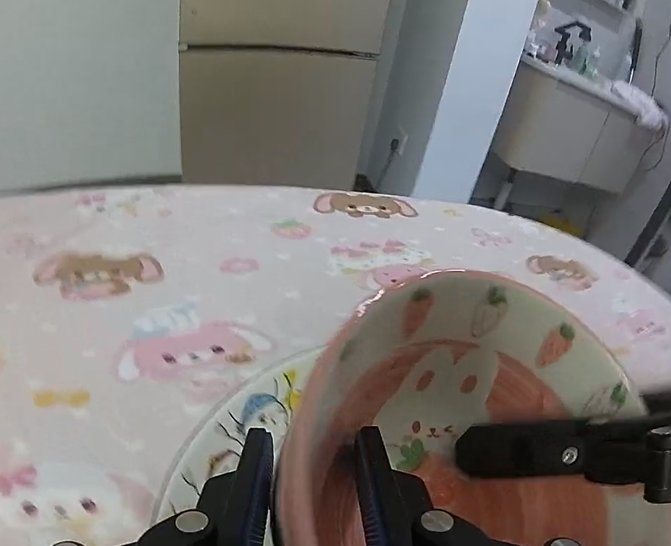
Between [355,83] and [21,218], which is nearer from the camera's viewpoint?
[21,218]

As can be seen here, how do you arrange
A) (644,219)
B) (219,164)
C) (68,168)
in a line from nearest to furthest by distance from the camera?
(219,164), (68,168), (644,219)

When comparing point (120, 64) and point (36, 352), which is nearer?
point (36, 352)

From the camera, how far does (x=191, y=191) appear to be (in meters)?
0.37

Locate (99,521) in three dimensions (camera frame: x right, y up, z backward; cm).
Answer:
(-10.9, -11.2, -15.0)

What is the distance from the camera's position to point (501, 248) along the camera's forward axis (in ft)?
1.28

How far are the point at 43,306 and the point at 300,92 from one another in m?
0.98

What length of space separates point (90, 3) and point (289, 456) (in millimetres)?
1696

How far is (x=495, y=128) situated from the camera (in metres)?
1.35

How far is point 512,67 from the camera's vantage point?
3.916ft

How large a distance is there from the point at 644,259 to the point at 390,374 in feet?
7.84

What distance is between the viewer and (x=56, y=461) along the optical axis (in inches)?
6.58

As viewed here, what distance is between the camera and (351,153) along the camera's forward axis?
124.3 centimetres

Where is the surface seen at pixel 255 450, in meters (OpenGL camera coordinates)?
(-0.020, -0.044, -0.099)

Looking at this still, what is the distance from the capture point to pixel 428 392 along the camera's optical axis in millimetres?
143

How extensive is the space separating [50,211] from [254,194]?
7.51 inches

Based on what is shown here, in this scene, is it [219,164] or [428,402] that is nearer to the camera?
[428,402]

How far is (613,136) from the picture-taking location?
4.635 feet

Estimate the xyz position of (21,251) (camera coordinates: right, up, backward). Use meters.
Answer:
(-0.250, 0.026, -0.277)

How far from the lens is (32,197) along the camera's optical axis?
13.19 inches

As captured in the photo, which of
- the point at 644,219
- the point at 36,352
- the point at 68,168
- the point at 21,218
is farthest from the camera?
the point at 644,219

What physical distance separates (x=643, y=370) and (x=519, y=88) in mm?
1318

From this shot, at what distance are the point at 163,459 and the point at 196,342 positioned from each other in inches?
3.08
